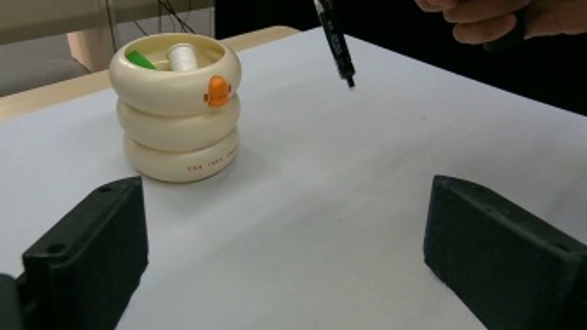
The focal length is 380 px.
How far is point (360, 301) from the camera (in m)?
0.242
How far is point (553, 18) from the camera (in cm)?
23.7
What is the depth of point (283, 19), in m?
1.382
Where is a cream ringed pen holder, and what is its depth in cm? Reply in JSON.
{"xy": [179, 108], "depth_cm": 27.1}
